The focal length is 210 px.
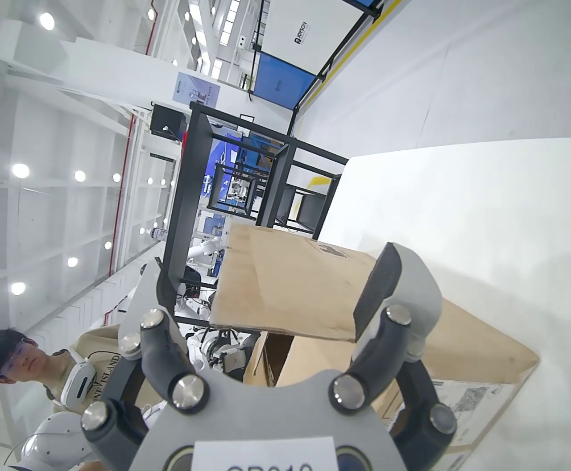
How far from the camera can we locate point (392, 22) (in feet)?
5.620

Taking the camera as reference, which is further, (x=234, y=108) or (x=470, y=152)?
(x=234, y=108)

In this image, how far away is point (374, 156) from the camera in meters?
0.500

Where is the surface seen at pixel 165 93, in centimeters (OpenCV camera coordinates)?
(-163.2, -201.9, 297.3)

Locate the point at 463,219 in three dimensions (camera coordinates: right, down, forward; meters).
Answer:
(0.235, -0.019, 0.264)

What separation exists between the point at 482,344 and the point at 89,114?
588.1 cm

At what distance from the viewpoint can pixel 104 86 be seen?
2912mm

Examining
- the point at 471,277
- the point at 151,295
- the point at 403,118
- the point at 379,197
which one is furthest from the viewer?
the point at 403,118

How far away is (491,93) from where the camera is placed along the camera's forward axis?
809 millimetres

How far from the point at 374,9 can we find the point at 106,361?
3352 millimetres

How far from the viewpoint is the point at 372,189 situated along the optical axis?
0.482m

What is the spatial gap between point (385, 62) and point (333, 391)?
2.345 metres

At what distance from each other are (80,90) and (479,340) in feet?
15.343

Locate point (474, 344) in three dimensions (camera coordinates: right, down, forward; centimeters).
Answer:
(14.7, 8.3, 15.2)

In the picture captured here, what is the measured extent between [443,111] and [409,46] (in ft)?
2.710

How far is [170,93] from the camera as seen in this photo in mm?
2974

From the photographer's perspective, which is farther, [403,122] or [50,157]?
[50,157]

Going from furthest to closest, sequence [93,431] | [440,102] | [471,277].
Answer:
[440,102] → [471,277] → [93,431]

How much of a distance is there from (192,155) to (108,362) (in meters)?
0.815

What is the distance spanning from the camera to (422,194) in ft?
1.110

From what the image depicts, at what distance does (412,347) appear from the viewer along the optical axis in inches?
2.94

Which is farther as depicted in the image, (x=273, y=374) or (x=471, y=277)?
(x=273, y=374)

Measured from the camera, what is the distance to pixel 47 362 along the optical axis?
2.462ft
